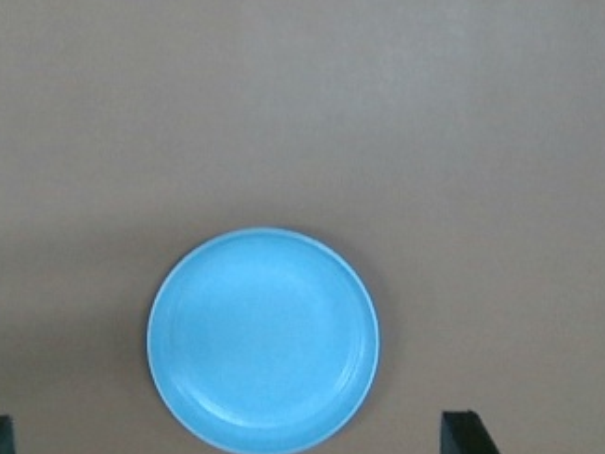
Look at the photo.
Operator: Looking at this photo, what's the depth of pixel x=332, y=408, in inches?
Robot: Close to 25.3 in.
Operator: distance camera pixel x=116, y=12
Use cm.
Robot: Roughly 60.4 cm.
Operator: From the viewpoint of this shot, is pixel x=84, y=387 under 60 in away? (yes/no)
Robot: Yes.
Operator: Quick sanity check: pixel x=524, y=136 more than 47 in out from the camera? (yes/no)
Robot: No.
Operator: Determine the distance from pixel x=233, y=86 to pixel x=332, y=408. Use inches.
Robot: Around 11.5 in.
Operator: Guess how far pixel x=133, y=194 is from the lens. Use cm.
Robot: Its depth is about 62.5 cm.
